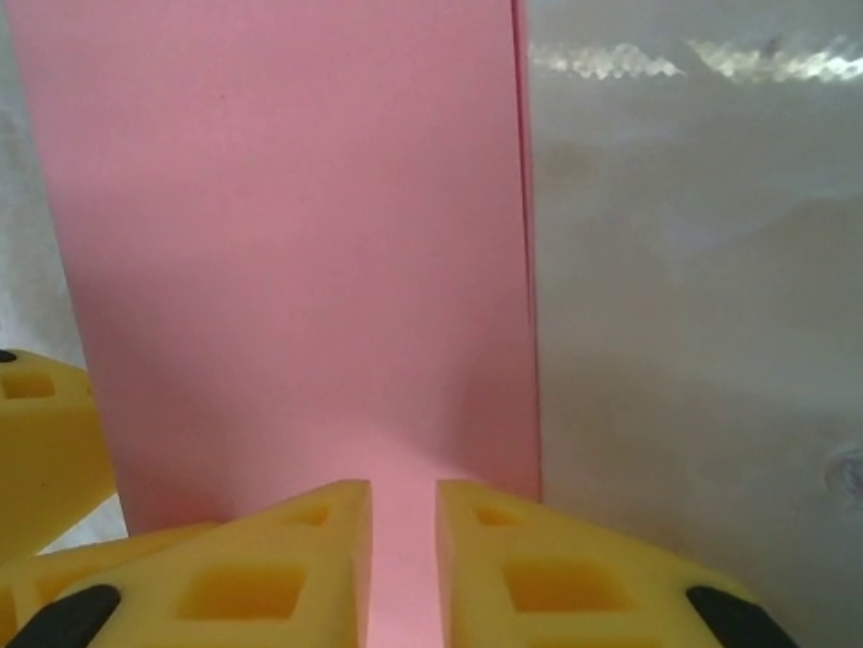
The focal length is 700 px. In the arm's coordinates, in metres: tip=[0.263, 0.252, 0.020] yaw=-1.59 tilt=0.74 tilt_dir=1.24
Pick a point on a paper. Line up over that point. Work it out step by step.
Paper: pixel (264, 11)
Going straight down, the gripper lands at: (458, 474)
Gap right in the image ≈ -0.029 m
Gap up in the image ≈ 0.065 m
Image right, in the arm's axes = (cos(yaw), sin(yaw)) = (cos(-1.59), sin(-1.59)) = (-0.019, -1.000)
Image up, in the arm's axes = (-sin(yaw), cos(yaw)) = (1.000, -0.019)
Move = gap right × image right + gap up × image up = -0.029 × (-0.019, -1.000) + 0.065 × (1.000, -0.019) = (0.066, 0.028) m
New position = tip + move = (0.263, 0.252) + (0.066, 0.028) = (0.329, 0.280) m
Distance to move = √(0.066² + 0.028²) = 0.072 m
Already lined up (within 0.02 m)? 0.072 ≥ 0.02, so no
